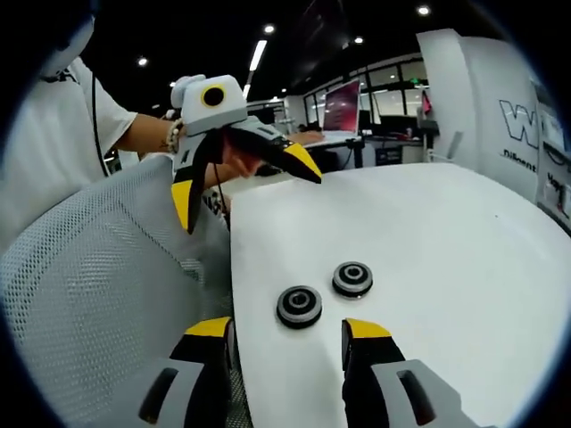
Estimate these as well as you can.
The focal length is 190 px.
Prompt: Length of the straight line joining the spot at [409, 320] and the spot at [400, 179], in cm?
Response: 43.9 centimeters

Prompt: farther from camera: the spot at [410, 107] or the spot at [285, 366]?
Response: the spot at [410, 107]

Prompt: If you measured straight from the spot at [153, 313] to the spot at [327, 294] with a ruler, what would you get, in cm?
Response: 17.0 centimeters

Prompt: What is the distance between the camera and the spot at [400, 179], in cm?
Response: 45.6 centimeters

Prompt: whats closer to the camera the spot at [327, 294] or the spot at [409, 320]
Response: the spot at [409, 320]

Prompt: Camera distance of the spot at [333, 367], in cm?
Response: 11.5 centimeters

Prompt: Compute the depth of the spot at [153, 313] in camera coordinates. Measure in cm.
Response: 11.6 centimeters

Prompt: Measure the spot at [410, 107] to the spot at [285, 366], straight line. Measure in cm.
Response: 329.4 centimeters

